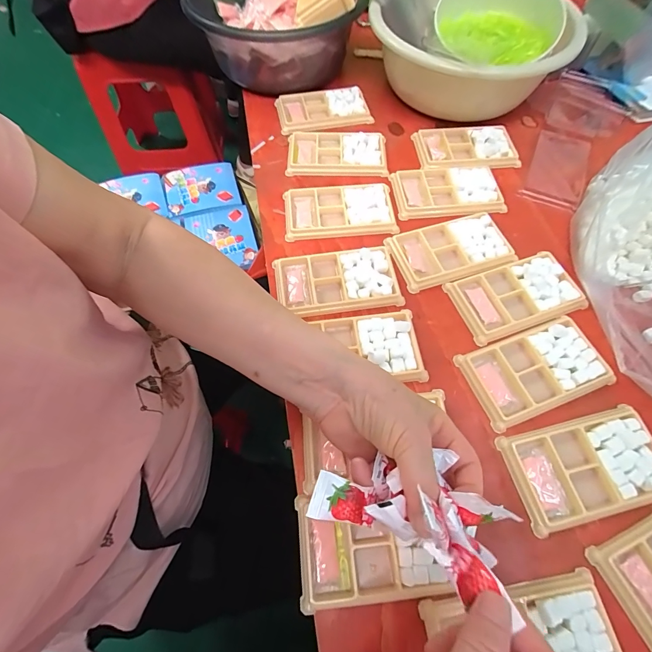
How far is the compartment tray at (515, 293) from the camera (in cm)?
38.9
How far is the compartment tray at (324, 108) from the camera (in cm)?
52.6
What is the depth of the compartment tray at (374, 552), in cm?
28.5
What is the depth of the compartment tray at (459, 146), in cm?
48.7
